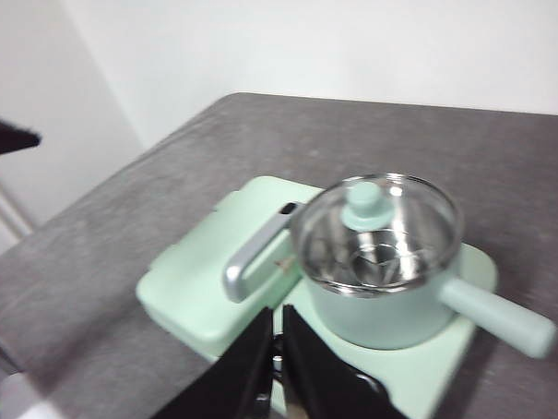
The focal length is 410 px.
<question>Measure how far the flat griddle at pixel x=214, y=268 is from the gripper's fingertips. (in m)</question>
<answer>Roughly 0.375 meters.</answer>
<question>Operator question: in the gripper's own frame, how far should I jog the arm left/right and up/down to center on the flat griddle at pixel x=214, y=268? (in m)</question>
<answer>0.073 meters left and 0.158 meters down.</answer>
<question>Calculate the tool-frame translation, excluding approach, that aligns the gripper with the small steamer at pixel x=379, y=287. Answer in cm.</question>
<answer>8.4 centimeters right and 10.1 centimeters down.</answer>
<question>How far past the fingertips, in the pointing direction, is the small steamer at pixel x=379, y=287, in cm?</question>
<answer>Roughly 19.1 centimeters.</answer>
